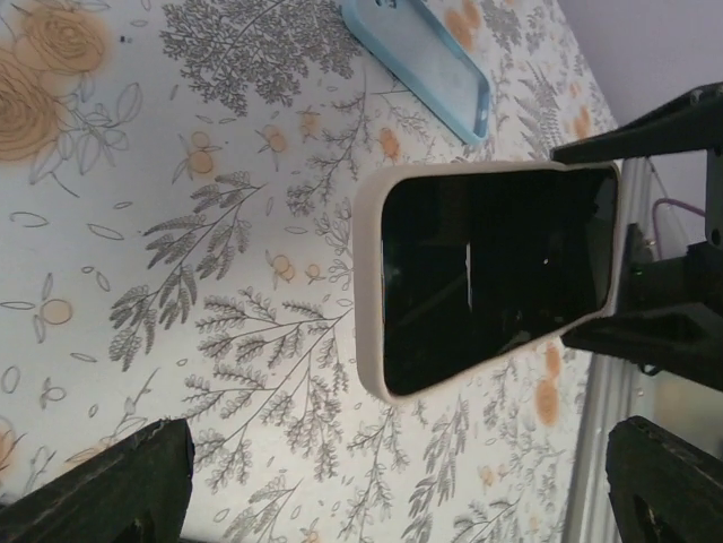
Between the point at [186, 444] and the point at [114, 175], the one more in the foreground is the point at [186, 444].
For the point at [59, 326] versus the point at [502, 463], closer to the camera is the point at [59, 326].
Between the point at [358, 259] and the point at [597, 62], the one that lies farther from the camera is the point at [597, 62].
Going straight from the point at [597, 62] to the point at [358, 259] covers 0.730 meters.
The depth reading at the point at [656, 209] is 0.762 meters.
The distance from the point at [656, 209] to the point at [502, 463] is 0.613 meters.
